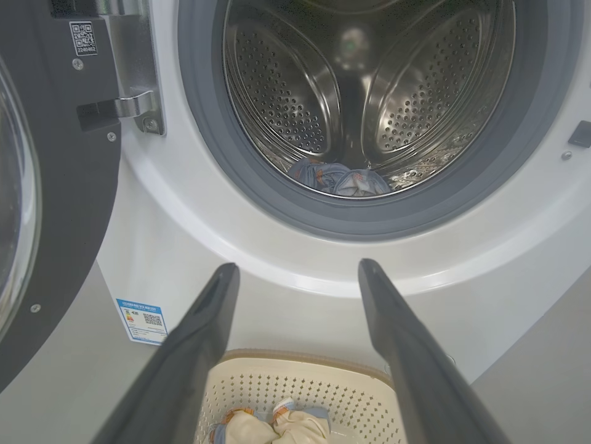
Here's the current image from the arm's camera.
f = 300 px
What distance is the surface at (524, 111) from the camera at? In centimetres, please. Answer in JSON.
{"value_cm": 23.9}

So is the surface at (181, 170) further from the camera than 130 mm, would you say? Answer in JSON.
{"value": true}

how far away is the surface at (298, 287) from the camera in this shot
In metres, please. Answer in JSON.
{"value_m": 0.368}

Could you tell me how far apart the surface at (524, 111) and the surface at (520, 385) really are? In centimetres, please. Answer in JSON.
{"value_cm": 51.6}

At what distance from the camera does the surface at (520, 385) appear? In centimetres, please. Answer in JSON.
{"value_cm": 51.7}

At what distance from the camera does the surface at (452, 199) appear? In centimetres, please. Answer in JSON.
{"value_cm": 29.3}

